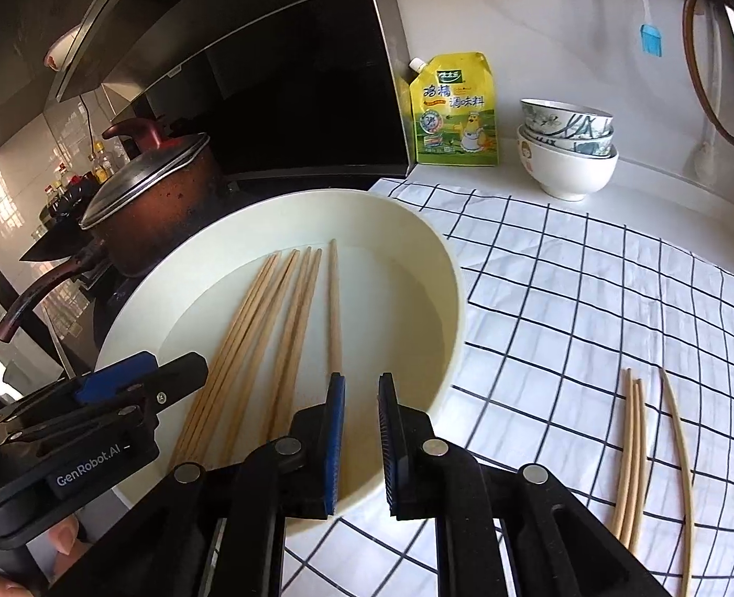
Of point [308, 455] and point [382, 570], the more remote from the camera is point [382, 570].
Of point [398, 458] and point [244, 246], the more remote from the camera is point [244, 246].
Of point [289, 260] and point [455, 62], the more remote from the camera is point [455, 62].
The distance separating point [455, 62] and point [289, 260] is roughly 37 cm.
